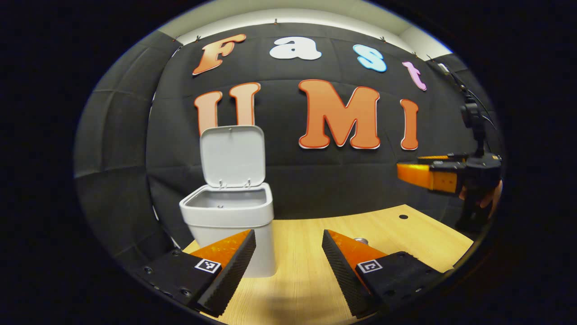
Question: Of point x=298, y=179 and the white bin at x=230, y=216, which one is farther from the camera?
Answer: Point x=298, y=179.

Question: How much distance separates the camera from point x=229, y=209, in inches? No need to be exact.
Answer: 11 in.

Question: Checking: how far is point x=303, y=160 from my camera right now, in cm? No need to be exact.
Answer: 61 cm.

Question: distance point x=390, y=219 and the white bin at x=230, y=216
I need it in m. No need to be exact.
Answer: 0.72 m.

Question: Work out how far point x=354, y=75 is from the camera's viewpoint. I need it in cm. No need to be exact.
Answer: 50 cm.

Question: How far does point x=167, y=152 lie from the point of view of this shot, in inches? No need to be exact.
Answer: 22 in.

